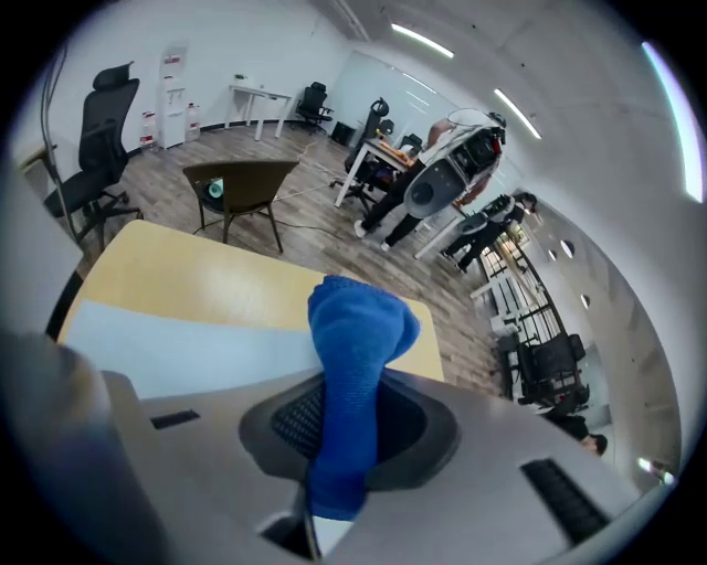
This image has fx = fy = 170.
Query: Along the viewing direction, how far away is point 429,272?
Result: 79.7 inches or so.
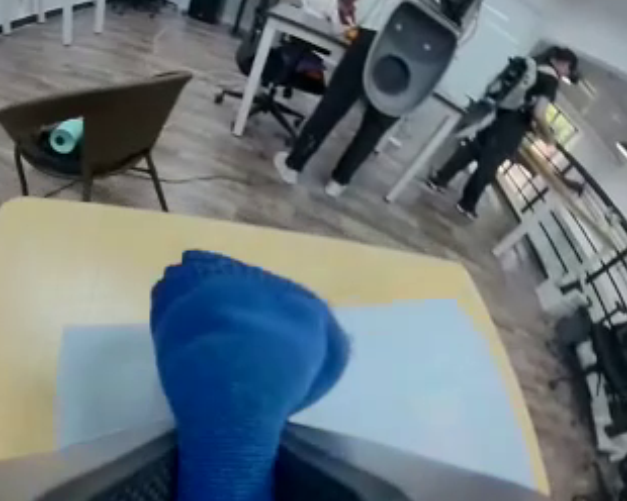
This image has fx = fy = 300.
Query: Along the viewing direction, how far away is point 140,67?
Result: 80.9 inches or so.
